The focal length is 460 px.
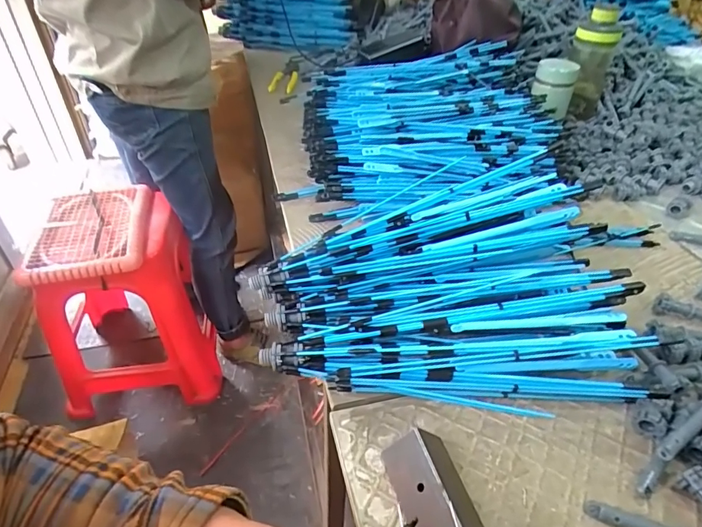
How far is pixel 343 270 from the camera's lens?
0.41 metres

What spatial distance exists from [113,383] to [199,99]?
705 millimetres

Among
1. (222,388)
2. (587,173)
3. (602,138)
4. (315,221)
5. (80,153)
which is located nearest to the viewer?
(315,221)

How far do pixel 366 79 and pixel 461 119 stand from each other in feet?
0.55

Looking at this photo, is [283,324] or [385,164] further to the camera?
[385,164]

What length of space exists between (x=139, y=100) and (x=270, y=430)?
848 mm

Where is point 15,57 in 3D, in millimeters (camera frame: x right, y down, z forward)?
(-1222, -748, 1659)

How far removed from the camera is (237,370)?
131.9cm

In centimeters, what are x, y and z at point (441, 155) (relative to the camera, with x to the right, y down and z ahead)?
(11.6, -13.9, 58.5)

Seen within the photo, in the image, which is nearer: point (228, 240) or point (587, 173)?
point (587, 173)

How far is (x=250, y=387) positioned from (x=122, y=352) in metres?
0.42

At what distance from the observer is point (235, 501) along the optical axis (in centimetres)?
27.4

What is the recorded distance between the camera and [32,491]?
10.77 inches

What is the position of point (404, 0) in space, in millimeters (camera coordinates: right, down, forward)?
(127, -624, 1084)

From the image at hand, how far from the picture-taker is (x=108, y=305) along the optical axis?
1375 millimetres

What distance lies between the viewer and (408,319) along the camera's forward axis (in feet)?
1.27

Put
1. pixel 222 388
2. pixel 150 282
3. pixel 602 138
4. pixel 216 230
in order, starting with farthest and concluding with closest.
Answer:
pixel 222 388 → pixel 216 230 → pixel 150 282 → pixel 602 138

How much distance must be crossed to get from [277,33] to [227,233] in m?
0.50

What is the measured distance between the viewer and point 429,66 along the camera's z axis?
2.432 ft

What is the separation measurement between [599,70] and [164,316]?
1.02 m

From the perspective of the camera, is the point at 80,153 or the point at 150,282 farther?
the point at 80,153

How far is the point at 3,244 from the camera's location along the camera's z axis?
1.38 metres

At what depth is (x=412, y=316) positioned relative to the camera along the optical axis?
1.271 feet
